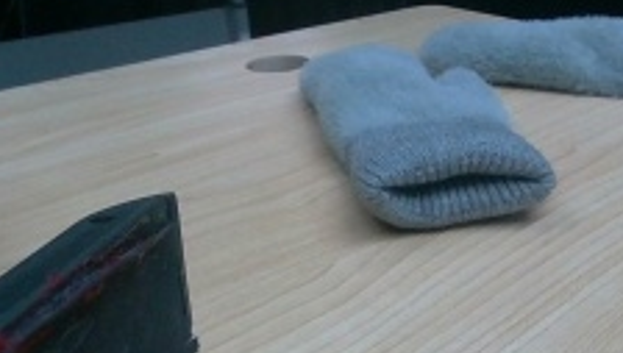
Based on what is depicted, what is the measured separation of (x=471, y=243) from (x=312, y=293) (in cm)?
6.8

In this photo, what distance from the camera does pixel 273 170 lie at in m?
0.319

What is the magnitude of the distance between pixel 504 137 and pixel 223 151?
6.48 inches

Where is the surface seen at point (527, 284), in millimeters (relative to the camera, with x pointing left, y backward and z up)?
(-79, -210, -40)

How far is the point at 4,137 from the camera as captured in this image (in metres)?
0.395

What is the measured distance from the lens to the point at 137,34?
147.2cm

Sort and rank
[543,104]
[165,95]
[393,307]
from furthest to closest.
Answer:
1. [165,95]
2. [543,104]
3. [393,307]

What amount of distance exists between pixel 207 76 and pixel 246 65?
38 millimetres

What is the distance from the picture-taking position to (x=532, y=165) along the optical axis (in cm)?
23.3

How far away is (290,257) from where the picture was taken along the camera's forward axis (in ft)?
0.802

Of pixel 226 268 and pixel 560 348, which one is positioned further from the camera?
pixel 226 268

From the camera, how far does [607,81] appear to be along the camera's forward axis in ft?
1.209

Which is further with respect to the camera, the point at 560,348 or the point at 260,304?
the point at 260,304

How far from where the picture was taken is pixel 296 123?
37.6cm

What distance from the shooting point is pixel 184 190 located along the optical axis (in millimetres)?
306

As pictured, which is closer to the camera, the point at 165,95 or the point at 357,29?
the point at 165,95

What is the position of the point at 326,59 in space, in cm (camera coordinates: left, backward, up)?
(-1.1, -38.3, 7.2)

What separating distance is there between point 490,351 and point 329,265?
2.97 inches

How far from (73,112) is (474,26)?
0.275 metres

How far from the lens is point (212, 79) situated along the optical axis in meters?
0.472

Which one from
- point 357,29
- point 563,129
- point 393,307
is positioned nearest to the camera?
point 393,307

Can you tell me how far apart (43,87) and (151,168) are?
0.193m

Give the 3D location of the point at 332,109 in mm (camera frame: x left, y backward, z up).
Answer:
(-12, -315, 34)
